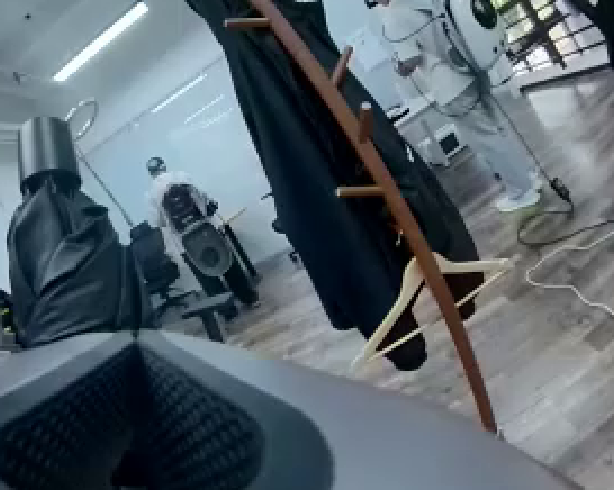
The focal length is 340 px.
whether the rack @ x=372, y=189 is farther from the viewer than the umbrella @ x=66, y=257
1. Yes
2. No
1

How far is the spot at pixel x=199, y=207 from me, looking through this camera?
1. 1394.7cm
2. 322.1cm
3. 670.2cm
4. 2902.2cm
2

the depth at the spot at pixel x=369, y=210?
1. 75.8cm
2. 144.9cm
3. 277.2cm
1

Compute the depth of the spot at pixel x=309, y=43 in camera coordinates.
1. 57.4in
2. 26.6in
2

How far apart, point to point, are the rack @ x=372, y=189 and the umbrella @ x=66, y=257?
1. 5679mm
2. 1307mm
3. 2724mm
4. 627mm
4

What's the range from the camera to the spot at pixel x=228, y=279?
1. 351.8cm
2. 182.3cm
1

